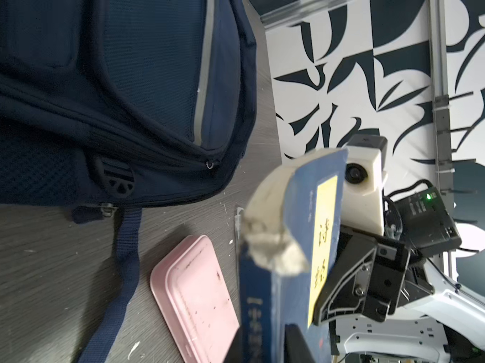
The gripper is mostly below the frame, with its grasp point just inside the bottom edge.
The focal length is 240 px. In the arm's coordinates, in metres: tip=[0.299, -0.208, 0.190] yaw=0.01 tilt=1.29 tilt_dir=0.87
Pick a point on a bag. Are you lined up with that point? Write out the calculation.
Bag: pixel (88, 104)
Spot straight below the gripper: (17, 326)
Offset right in the image: about -0.023 m, ignoring height (the point only appears right of the landing spot because of the viewpoint)
Offset up in the image: about 0.135 m
Image right, in the arm's axes = (cos(yaw), sin(yaw)) = (cos(0.01), sin(0.01)) = (1.000, 0.010)
Image up, in the arm's axes = (-sin(yaw), cos(yaw)) = (-0.010, 1.000)
Move = offset right * image right + offset up * image up = -0.023 * (1.000, 0.010) + 0.135 * (-0.010, 1.000) = (-0.024, 0.135) m
Goal = tip + move = (0.299, -0.208) + (-0.024, 0.135) = (0.275, -0.073) m
Distance to move = sqrt((-0.024)^2 + 0.135^2) = 0.137 m
Lined up (within 0.02 m)? 0.137 >= 0.02, so no
